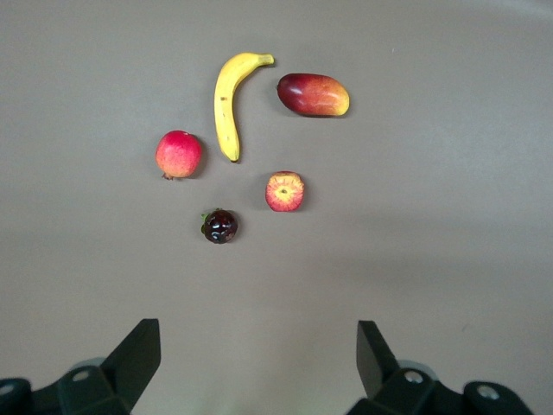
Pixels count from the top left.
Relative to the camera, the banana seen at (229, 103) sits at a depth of 56.9 centimetres.
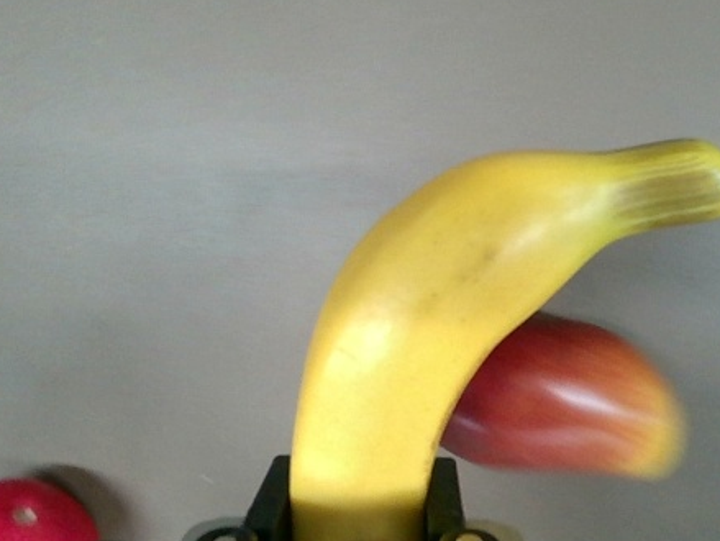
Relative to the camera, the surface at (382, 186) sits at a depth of 29.0 centimetres.
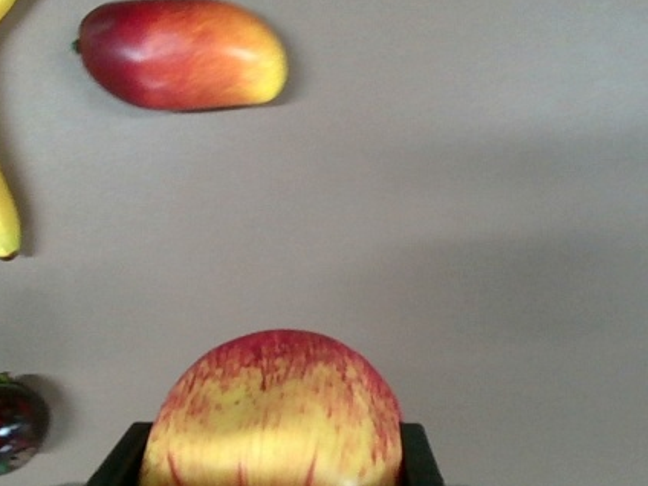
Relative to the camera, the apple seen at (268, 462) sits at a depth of 11.7 centimetres.
